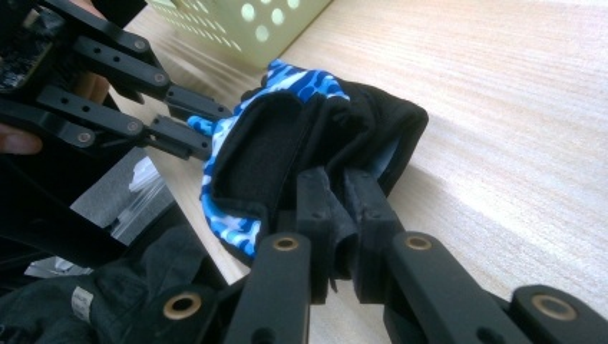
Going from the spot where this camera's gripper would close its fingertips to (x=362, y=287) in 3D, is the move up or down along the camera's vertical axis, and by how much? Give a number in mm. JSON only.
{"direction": "down", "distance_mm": 20}

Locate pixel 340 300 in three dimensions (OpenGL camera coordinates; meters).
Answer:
(0.014, -0.048, -0.118)

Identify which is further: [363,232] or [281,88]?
[281,88]

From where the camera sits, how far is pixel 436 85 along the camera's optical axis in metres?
0.144

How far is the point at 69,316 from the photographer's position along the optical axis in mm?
289

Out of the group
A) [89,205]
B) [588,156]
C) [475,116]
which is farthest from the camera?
[89,205]

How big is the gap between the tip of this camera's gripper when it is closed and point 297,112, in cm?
3.3

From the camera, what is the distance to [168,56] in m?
0.309

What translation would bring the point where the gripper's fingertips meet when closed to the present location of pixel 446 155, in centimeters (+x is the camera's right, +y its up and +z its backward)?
(4.9, 1.5, -1.4)

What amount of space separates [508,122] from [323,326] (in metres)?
0.106

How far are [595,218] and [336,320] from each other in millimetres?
90

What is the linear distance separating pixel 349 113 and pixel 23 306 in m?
0.385

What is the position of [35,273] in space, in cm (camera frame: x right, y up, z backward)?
(-106.1, -39.7, -122.6)

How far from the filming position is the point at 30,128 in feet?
0.481

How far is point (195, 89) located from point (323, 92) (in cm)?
16.9

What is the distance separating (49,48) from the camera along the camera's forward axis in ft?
0.496

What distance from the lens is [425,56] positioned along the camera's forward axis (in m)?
0.156

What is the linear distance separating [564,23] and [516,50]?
0.020 metres

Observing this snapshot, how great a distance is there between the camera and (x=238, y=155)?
0.397 feet

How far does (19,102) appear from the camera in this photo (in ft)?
0.478

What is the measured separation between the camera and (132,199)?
1.367 meters

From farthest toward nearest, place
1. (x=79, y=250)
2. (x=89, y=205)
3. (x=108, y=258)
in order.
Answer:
(x=89, y=205)
(x=108, y=258)
(x=79, y=250)

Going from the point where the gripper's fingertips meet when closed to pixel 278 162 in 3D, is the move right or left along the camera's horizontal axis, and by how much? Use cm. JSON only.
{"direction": "left", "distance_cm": 1.7}

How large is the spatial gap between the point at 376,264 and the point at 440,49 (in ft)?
0.410

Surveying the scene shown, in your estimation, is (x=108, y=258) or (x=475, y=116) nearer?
(x=475, y=116)

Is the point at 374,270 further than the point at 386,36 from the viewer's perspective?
No

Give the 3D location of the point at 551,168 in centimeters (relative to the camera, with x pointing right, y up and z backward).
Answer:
(8.6, 0.2, -10.6)
